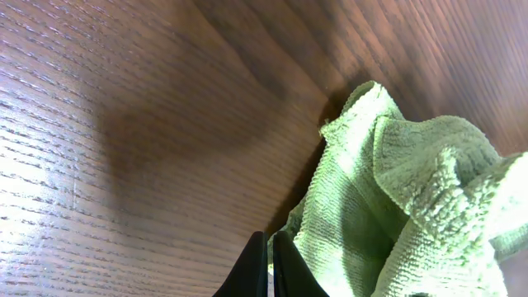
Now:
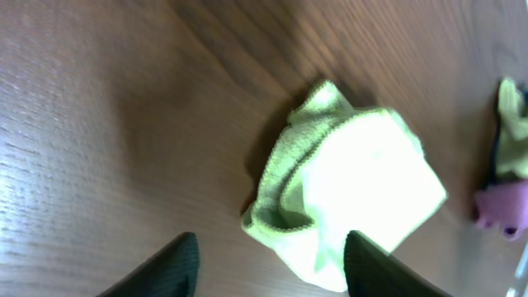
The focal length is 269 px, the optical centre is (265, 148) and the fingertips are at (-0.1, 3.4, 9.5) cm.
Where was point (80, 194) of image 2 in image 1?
[48, 235]
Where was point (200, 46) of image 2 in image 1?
[213, 33]
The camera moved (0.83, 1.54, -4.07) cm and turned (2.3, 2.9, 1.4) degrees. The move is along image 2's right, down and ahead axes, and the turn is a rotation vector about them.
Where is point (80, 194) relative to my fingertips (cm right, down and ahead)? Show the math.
In image 1: (48, 235)
Lens distortion: small
Without the rotation = (48, 235) rotated by (-2.3, -2.9, -1.4) degrees = (24, 257)
Shift in y = 257 - 194 = 63 px
Pixels from centre = 257 - 148 = 109 px
Depth = (focal length * move down - pixels from centre * move ahead) / shift = (269 * 1.54 - 109 * (-4.07)) / 63 = (414.26 - (-443.63)) / 63 = 857.89 / 63 = 13.6 cm
Right of the camera = (x - centre x) * depth / focal length = (80 - 265) * 13.6 / 269 = -9.4 cm
Down from the camera = (y - centre y) * depth / focal length = (194 - 148) * 13.6 / 269 = 2.3 cm
Offset = (right, down, depth) - fingertips = (-9.4, 2.3, 13.6) - (-0.1, 3.4, 9.5) = (-9.3, -1.1, 4.1) cm
Between the fingers? no
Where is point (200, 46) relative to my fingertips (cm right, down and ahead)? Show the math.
In image 1: (213, 33)
Lens distortion: small
Without the rotation = (213, 33) rotated by (-2.3, -2.9, -1.4) degrees = (197, 46)
Shift in x = 197 - 200 = -3 px, too small to triangulate
Estimated depth ≈ 15.0 cm
Right of the camera = (x - centre x) * depth / focal length = (200 - 265) * 15.0 / 269 = -3.6 cm
Down from the camera = (y - centre y) * depth / focal length = (46 - 148) * 15.0 / 269 = -5.7 cm
Offset = (right, down, depth) - fingertips = (-3.6, -5.7, 15.0) - (-0.1, 3.4, 9.5) = (-3.5, -9.1, 5.5) cm
Between the fingers? no
